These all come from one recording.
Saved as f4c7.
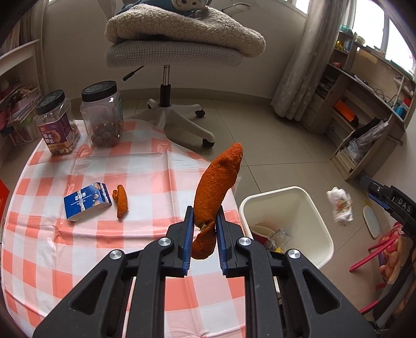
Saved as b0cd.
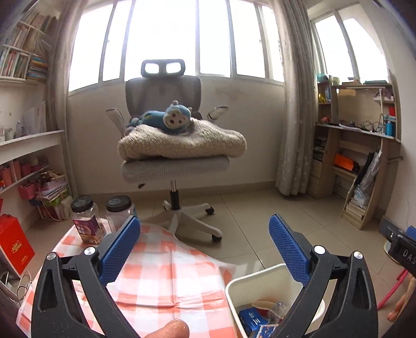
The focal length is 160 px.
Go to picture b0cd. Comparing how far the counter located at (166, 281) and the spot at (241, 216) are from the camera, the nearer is the counter located at (166, 281).
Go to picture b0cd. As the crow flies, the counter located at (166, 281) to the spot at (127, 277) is 0.120 meters.
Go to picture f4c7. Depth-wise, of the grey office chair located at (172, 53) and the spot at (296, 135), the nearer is the grey office chair located at (172, 53).
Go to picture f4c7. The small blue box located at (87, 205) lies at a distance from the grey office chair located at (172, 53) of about 0.423 meters.
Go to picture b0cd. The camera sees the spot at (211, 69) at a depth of 1.226 meters.
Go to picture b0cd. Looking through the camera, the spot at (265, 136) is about 1.421 meters away.
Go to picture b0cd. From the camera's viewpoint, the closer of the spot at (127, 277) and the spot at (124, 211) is the spot at (127, 277).
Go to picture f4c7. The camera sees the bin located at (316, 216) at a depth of 0.334 meters.
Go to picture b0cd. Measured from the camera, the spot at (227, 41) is 1.138 meters away.
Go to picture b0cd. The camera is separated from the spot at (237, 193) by 1.520 meters.
